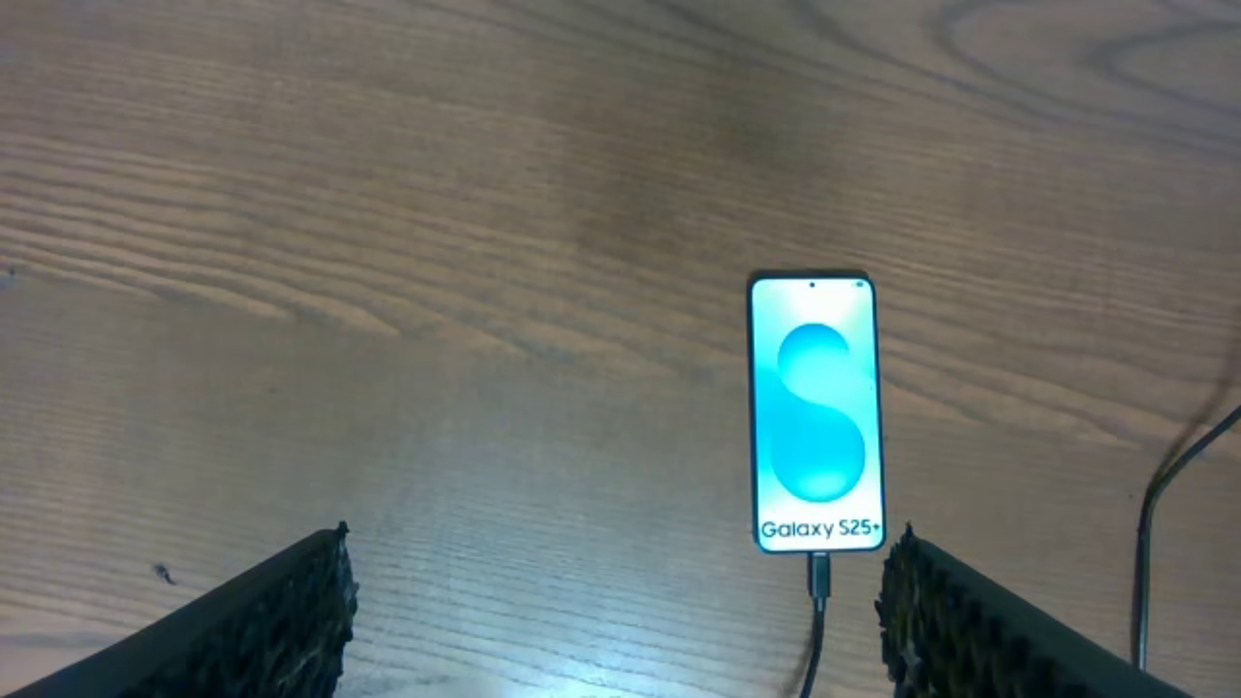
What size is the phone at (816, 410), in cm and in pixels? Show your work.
True size ~ 15.9 cm
Opposite edges: (813, 273), (820, 550)
Apparent size = sqrt((820 - 813)**2 + (550 - 273)**2) = 277 px
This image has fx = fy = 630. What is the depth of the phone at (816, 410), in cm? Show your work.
Depth = focal length * true size / apparent size = 630 * 15.9 / 277 = 36.2 cm
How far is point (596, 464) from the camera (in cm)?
35.9
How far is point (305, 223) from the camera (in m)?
0.360
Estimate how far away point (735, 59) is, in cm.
38.7
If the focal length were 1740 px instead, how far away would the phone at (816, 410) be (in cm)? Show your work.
Depth = focal length * true size / apparent size = 1740 * 15.9 / 277 = 99.9 cm
